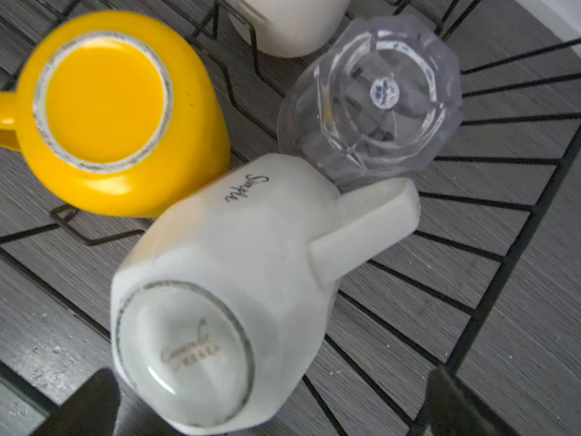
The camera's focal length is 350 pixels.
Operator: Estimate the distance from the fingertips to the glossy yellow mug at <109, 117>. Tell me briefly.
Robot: My estimate: 10.2 centimetres.
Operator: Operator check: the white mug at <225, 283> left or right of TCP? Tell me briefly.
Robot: The answer is left.
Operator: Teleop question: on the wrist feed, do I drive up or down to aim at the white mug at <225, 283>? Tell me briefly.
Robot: Needs to go up.
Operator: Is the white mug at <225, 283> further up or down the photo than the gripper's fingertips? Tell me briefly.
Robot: The white mug at <225, 283> is further up in the photo.
